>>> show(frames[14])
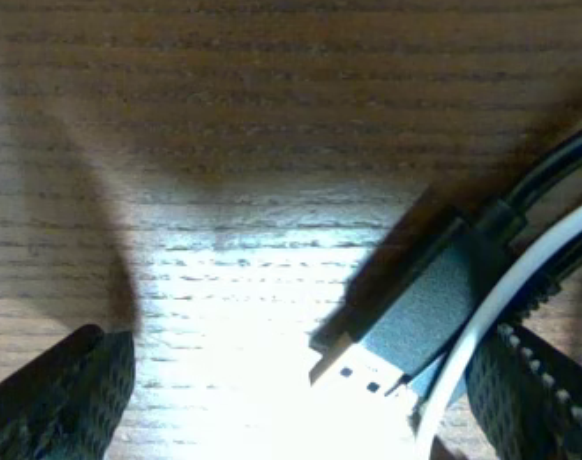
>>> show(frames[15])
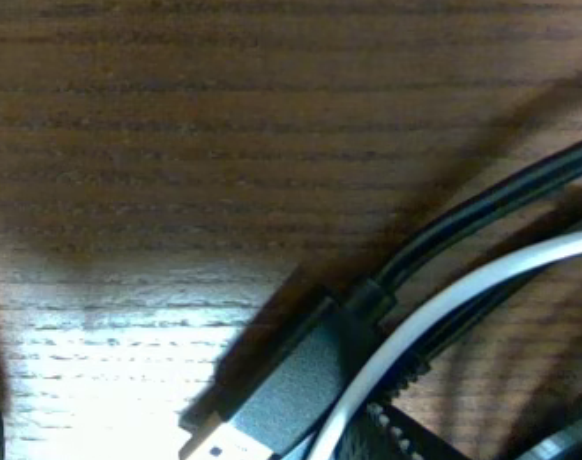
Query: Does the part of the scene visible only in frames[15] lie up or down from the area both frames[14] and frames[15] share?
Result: up
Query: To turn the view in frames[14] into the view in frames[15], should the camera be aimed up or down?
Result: up
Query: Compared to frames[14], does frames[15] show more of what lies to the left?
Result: no
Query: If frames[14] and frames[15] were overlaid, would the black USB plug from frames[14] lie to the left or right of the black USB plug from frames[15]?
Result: right
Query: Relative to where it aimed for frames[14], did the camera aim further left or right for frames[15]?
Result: right
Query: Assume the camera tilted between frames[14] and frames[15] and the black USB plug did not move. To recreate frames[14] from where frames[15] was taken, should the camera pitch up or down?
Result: down
